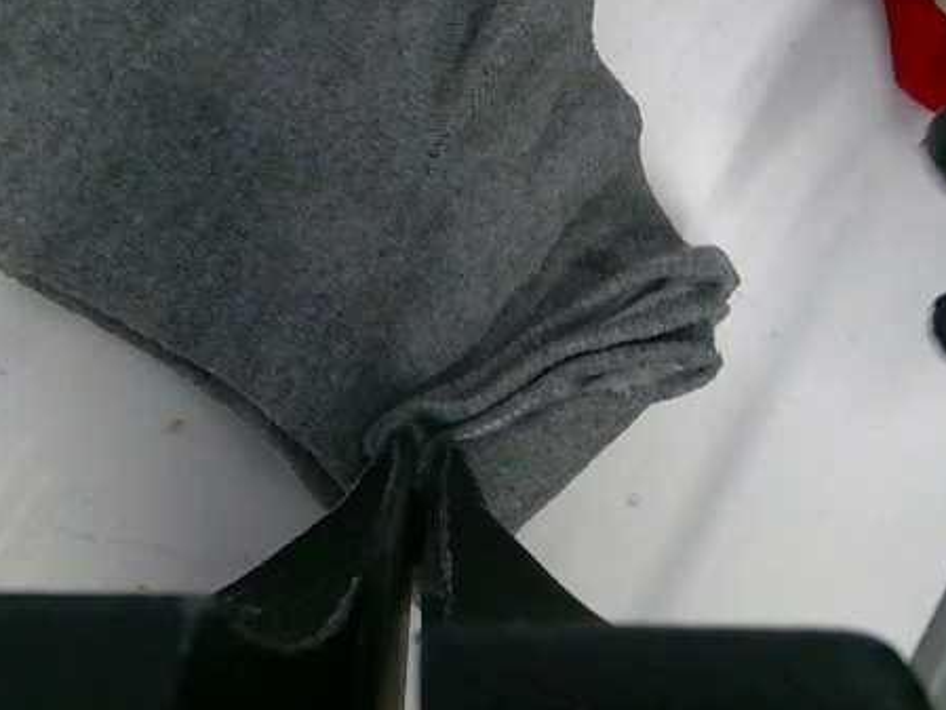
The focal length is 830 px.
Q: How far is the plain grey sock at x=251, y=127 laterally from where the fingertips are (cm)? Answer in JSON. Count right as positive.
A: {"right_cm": -2.6}
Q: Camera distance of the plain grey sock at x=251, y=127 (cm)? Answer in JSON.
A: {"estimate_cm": 12.6}
